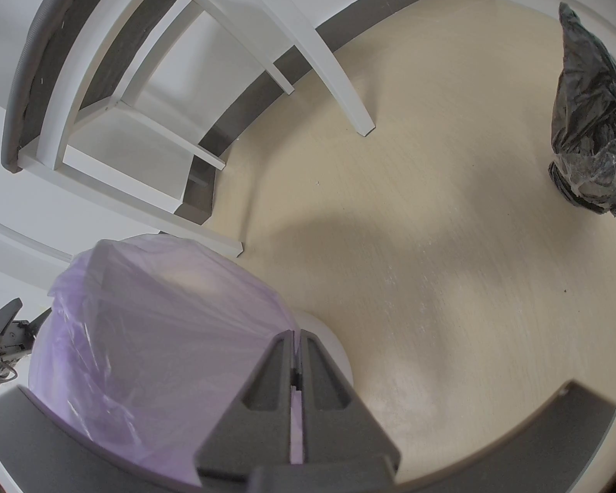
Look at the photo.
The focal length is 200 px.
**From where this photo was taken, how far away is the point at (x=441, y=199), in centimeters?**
21.0

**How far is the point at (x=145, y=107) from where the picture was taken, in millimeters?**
424

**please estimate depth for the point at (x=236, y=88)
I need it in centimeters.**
48.0

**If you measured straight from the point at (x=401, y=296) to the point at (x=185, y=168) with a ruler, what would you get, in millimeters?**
649

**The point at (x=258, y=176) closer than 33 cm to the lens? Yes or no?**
no

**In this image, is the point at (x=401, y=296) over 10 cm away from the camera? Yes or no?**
yes

